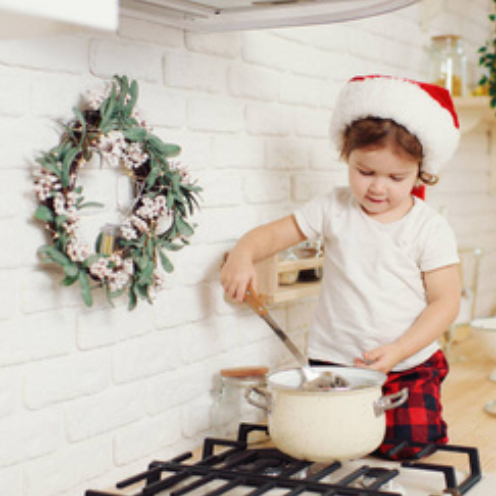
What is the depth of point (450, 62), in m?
2.482
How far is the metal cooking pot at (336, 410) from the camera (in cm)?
139.8
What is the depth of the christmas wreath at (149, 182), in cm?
141.7
